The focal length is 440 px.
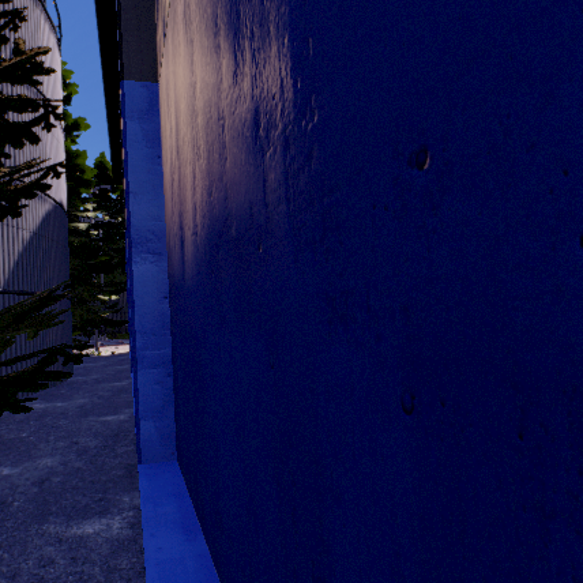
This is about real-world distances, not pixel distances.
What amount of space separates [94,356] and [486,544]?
81.1 ft

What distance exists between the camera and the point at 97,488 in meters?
4.75

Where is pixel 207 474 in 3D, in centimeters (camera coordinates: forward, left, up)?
(328, 66, -142)

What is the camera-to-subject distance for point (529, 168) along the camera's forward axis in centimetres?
65

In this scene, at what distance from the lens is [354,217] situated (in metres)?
1.10

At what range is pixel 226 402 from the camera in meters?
2.54

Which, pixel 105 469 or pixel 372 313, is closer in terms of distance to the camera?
pixel 372 313

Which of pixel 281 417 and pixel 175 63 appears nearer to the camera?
pixel 281 417

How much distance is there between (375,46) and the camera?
39.1 inches

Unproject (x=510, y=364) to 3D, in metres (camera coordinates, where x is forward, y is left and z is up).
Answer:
(0.69, -0.32, -0.11)

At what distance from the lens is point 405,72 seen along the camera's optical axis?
90cm

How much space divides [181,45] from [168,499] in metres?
4.31

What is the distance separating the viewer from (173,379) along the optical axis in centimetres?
550

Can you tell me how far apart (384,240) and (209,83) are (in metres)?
2.17

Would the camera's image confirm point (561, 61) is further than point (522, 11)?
No

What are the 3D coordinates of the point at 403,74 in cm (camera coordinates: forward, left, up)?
(90, -22, 43)

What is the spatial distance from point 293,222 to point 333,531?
95 cm

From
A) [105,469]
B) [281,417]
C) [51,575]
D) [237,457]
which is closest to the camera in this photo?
[281,417]

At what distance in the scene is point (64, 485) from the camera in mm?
4836

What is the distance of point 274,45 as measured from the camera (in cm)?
158

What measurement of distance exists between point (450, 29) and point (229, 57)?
5.50 ft

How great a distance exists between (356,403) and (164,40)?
523cm

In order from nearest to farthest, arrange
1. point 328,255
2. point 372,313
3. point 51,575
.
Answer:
point 372,313, point 328,255, point 51,575
